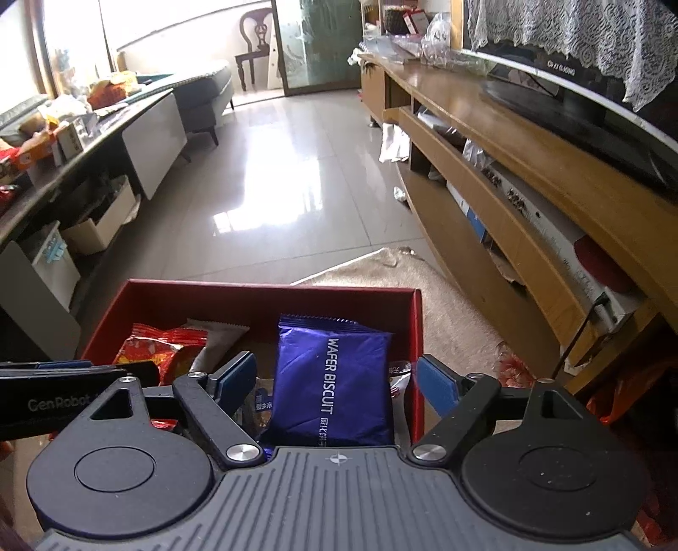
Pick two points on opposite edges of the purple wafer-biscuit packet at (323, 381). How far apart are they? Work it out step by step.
Real size ≈ 6.8 cm
Edges: (273, 381), (387, 381)
Size in the image = 387 − 273 = 114 px
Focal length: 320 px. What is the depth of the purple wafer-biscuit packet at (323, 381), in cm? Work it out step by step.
Depth = focal length × real size / size in the image = 320 × 6.8 / 114 = 19.1 cm
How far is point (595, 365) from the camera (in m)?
0.27
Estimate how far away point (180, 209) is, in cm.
104.1
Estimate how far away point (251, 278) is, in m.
0.76
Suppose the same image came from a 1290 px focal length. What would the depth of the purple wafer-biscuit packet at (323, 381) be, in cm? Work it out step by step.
Depth = focal length × real size / size in the image = 1290 × 6.8 / 114 = 76.9 cm
